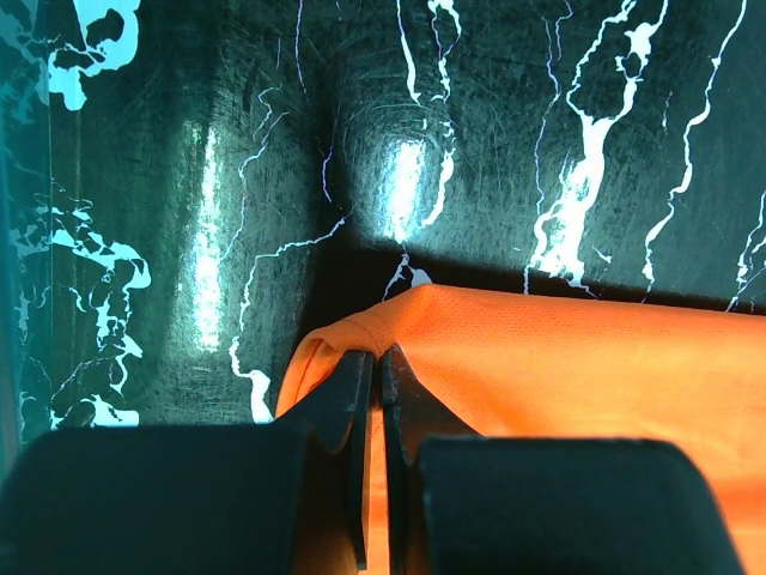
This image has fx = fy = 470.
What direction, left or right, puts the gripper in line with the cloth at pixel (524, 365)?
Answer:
It's right for the cloth at pixel (524, 365).
